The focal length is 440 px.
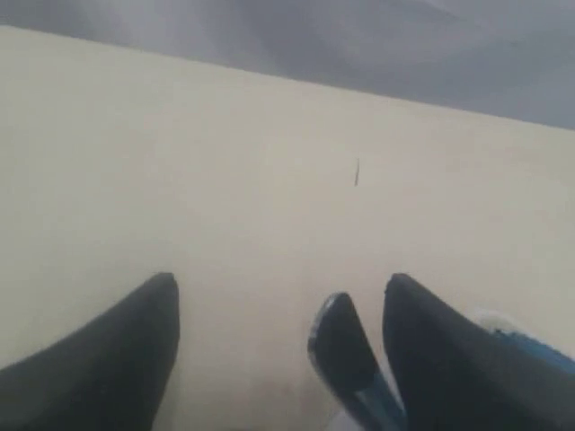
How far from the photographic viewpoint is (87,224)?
0.695ft

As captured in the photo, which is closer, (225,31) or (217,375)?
(217,375)

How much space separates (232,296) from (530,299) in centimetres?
18.1

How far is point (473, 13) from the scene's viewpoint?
1.914 feet

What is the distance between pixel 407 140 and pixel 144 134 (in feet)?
0.570

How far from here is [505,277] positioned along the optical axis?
10.64 inches

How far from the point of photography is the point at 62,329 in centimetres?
18.6

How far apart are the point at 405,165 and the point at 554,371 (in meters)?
0.230

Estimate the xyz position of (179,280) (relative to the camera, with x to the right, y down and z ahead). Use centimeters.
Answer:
(-5.1, 4.0, 21.0)

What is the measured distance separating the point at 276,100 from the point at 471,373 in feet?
0.781

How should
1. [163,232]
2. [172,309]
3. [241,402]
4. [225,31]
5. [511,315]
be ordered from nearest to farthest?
1. [172,309]
2. [241,402]
3. [163,232]
4. [511,315]
5. [225,31]

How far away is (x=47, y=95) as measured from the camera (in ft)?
0.791

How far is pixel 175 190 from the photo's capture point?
23.4cm

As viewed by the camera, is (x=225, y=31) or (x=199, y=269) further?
(x=225, y=31)

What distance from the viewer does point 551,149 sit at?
0.350 m

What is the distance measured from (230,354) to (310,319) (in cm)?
4.3

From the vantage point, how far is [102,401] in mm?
72

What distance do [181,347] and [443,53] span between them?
0.582 meters

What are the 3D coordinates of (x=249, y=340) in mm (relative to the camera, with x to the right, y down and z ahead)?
(-17, 67, 206)

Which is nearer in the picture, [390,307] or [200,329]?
[390,307]

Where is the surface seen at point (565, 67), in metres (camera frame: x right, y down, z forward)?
(0.406, -0.186, 0.648)

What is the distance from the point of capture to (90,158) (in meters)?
0.230

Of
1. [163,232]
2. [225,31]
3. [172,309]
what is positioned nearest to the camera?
[172,309]
